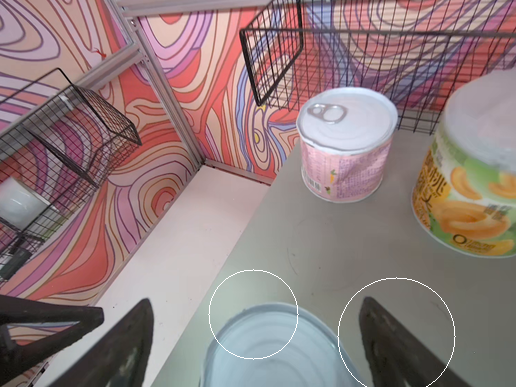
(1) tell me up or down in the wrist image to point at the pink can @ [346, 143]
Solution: Go up to aim at the pink can @ [346, 143].
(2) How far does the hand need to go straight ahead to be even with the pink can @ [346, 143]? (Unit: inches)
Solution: Roughly 4.1 inches.
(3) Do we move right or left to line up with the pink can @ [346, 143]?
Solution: Right!
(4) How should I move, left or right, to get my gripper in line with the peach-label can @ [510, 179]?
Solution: I'd say right.
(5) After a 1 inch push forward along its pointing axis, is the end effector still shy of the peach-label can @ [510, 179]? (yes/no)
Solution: yes
